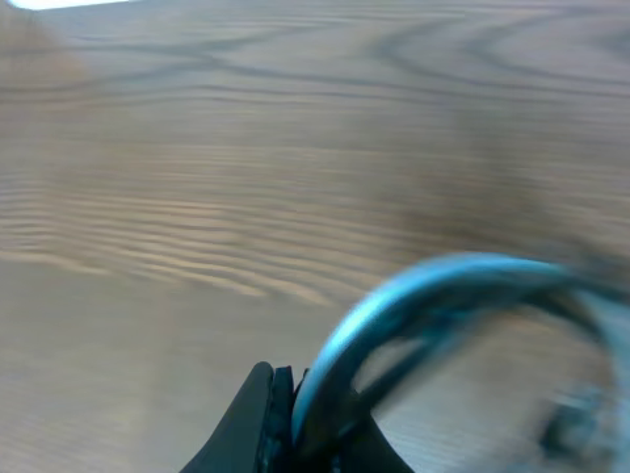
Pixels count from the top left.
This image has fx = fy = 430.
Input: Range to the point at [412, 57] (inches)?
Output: 15.8 inches.
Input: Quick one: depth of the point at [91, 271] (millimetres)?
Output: 408 millimetres.
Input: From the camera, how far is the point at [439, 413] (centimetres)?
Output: 30.1 centimetres.
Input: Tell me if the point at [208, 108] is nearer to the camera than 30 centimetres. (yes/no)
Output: No.
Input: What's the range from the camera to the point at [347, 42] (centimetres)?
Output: 42.5 centimetres.
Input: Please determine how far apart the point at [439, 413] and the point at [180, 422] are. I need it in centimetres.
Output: 20.2 centimetres.
